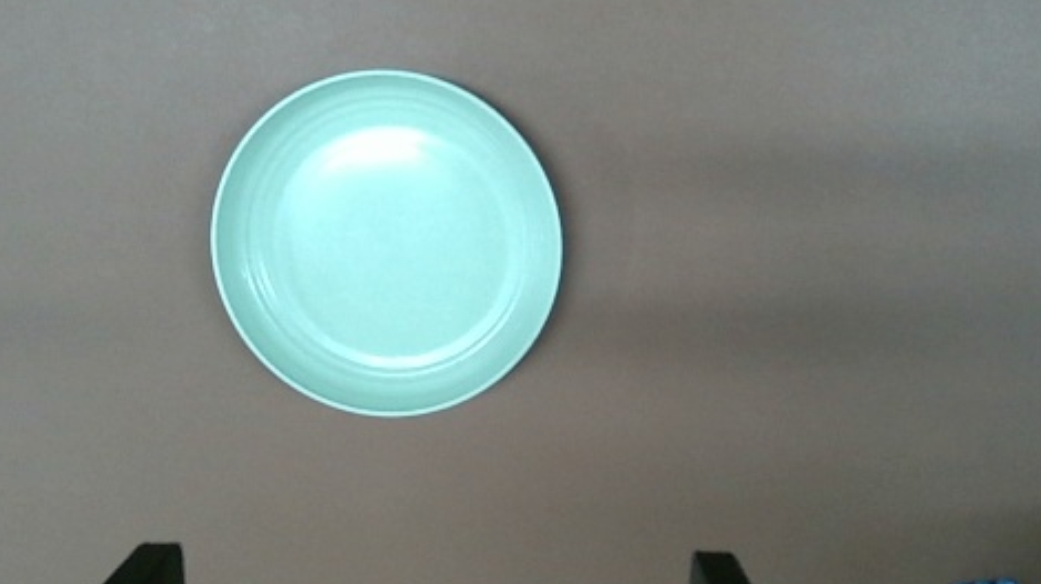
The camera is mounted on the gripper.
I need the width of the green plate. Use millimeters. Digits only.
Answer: 201
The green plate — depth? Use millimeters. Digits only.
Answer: 507
